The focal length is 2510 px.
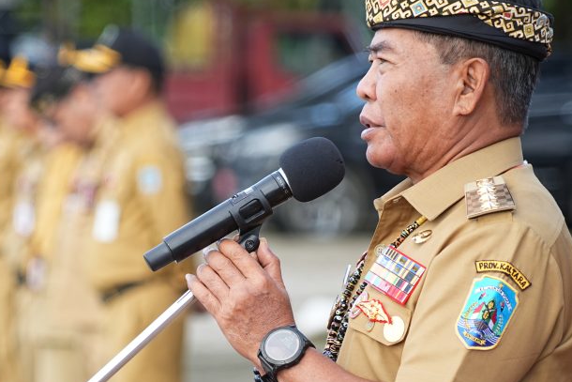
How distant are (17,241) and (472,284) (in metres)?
8.05

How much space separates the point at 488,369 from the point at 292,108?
24.8m

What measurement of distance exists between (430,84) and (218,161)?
24256 mm

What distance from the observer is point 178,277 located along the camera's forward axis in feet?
31.0

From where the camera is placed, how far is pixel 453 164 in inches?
167

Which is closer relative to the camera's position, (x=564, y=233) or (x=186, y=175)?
(x=564, y=233)

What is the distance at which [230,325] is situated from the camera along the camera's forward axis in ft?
13.4

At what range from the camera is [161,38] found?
40984mm

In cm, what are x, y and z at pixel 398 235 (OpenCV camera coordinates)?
(19, 8, 434)

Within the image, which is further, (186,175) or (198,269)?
(186,175)

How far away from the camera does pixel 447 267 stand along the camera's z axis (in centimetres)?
400

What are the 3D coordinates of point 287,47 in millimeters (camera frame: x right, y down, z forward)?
(19, -1940, 33920)

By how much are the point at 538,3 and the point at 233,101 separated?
2956cm

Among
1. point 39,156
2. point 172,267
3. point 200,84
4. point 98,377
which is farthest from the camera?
point 200,84

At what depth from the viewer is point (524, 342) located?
3905 millimetres

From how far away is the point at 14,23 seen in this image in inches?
1742

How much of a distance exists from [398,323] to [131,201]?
210 inches

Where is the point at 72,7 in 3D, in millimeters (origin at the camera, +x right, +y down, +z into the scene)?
(-3497, -3012, 41071)

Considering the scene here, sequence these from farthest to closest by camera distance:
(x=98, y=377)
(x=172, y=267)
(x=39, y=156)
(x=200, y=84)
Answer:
(x=200, y=84) → (x=39, y=156) → (x=172, y=267) → (x=98, y=377)

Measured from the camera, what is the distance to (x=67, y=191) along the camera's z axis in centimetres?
1068

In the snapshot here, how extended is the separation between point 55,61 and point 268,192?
316 inches

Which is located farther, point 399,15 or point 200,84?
point 200,84

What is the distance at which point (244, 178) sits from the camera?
89.4ft
